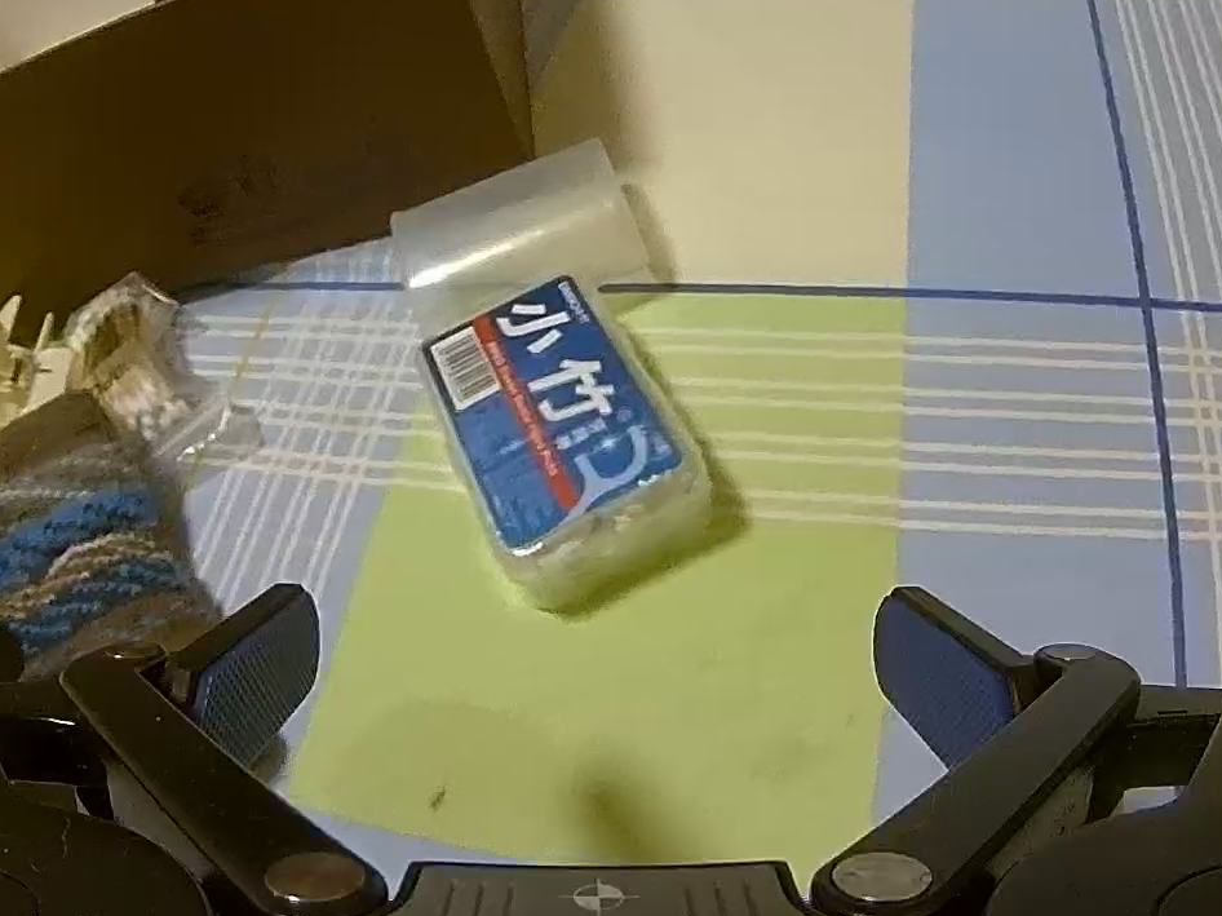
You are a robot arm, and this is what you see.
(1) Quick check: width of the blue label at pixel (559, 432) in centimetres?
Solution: about 4.8 cm
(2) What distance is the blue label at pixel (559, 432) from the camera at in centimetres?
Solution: about 24.7 cm
